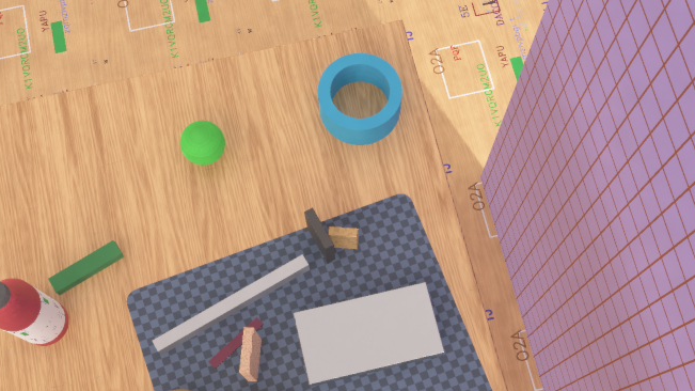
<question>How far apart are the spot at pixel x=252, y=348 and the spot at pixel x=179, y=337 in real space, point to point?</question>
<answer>approximately 4.2 inches</answer>
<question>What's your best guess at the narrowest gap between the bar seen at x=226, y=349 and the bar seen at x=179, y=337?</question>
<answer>approximately 0.8 inches</answer>
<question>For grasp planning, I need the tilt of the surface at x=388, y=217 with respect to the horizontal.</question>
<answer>approximately 0 deg</answer>
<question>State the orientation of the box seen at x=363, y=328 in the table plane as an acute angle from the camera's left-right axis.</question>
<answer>approximately 13 deg</answer>
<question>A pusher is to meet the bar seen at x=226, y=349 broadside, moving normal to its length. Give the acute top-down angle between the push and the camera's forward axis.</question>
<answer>approximately 44 deg</answer>
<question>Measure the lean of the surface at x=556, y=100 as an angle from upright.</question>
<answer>approximately 0 deg</answer>
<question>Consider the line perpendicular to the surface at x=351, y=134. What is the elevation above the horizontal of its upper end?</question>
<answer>approximately 1 deg</answer>
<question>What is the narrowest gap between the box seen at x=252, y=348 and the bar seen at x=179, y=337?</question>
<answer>approximately 1.6 inches</answer>
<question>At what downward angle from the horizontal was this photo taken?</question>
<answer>approximately 70 deg</answer>
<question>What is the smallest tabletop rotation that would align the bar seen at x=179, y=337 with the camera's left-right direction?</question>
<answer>approximately 31 deg</answer>
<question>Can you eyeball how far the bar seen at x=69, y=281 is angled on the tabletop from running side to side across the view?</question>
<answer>approximately 33 deg</answer>
